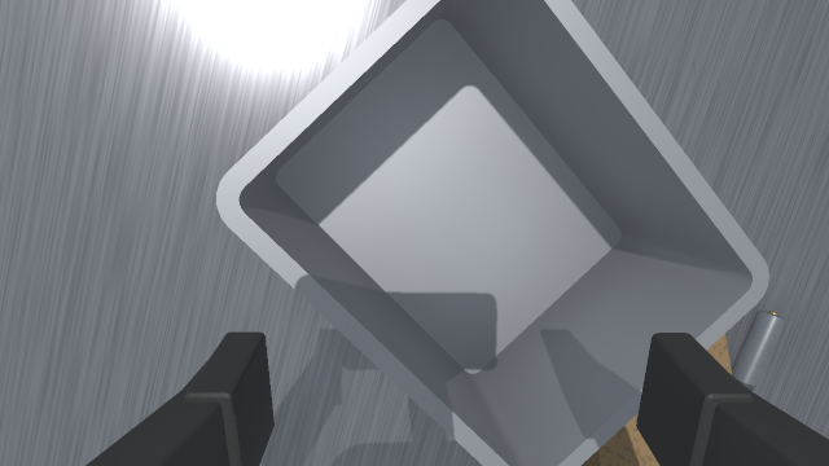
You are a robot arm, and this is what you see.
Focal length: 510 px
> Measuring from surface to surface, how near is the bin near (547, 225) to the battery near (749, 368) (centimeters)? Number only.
7.9
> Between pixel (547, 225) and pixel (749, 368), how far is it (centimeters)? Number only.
12.5
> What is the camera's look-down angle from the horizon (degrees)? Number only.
77
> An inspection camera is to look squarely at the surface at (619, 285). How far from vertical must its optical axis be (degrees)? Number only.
90
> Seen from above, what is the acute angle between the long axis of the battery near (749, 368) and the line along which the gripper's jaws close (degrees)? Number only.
71
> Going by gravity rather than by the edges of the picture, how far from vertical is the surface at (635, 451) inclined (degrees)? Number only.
67
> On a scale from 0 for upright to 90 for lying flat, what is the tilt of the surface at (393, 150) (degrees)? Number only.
90
